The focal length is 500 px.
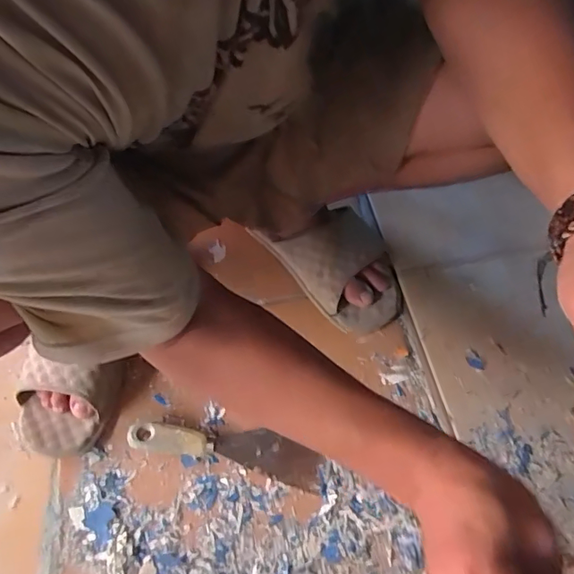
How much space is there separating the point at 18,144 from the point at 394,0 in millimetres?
313

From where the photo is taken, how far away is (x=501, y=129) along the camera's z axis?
0.283 m

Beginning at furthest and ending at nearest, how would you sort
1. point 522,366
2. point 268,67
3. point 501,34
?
point 522,366, point 268,67, point 501,34

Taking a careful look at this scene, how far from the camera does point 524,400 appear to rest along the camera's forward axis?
1.695ft

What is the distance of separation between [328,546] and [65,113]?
427mm

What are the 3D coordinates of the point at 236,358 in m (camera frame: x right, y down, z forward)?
(-0.034, 0.049, 0.343)

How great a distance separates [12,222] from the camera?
0.731 ft

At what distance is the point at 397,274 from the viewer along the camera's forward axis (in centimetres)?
61.2

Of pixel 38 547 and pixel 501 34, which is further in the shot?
pixel 38 547

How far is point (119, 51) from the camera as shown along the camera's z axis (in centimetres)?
21.9

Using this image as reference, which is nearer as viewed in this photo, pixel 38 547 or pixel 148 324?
pixel 148 324

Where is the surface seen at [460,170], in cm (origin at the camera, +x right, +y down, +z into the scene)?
(15.9, -10.6, 45.7)

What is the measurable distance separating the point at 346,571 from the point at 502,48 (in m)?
0.436

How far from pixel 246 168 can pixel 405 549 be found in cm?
37.9

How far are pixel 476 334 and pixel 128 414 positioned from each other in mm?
391

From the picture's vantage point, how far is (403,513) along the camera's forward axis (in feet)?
1.569

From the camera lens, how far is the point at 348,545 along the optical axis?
469 mm

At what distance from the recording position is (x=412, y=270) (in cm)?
61.5

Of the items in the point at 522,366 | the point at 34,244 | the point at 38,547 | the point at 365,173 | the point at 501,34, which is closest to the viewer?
the point at 34,244

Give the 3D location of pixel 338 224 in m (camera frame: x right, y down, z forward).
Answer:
(0.063, -0.076, 0.617)

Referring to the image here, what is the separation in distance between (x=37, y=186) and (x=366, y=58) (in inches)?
11.06

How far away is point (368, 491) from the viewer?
49.3 centimetres

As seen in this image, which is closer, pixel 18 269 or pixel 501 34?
pixel 18 269
